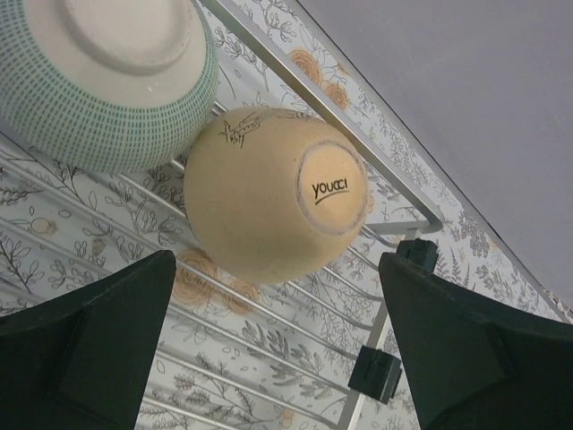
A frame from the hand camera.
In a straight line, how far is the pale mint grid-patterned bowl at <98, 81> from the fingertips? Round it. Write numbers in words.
ten centimetres
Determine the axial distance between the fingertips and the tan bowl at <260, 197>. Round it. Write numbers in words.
three centimetres
